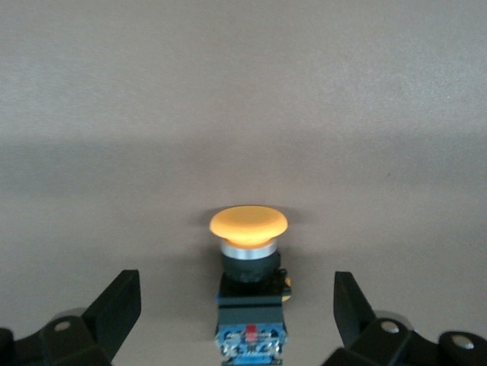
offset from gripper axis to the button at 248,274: 0.2 in to the right, 0.3 in up
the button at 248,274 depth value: 6.4 in
